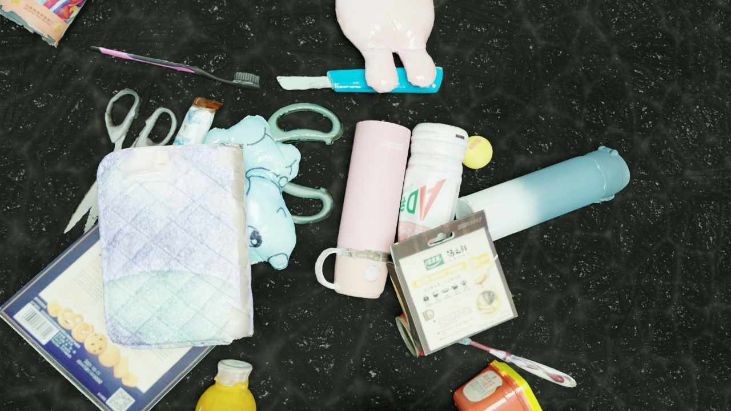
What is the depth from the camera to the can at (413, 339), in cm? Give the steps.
Opposite edges: (399, 301), (496, 299)
Physical size across the line of sight ≈ 11.7 cm
Size in pixels = √((496 - 399)² + (301 - 299)²) = 97 px
Focal length ≈ 520 px
Depth = focal length · physical size / size in pixels = 520 · 11.7 / 97 = 62.7 cm
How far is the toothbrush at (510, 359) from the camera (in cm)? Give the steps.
Opposite edges: (462, 339), (576, 384)
Physical size across the line of sight ≈ 15.4 cm
Size in pixels = √((576 - 462)² + (384 - 339)²) = 123 px
Depth = focal length · physical size / size in pixels = 520 · 15.4 / 123 = 65.1 cm
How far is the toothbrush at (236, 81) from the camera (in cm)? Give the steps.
Opposite edges: (92, 49), (259, 79)
Physical size across the line of sight ≈ 19.4 cm
Size in pixels = √((259 - 92)² + (79 - 49)²) = 170 px
Depth = focal length · physical size / size in pixels = 520 · 19.4 / 170 = 59.3 cm
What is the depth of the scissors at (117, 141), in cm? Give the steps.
Opposite edges: (134, 90), (64, 233)
Physical size across the line of sight ≈ 17.7 cm
Size in pixels = √((134 - 64)² + (233 - 90)²) = 159 px
Depth = focal length · physical size / size in pixels = 520 · 17.7 / 159 = 57.9 cm
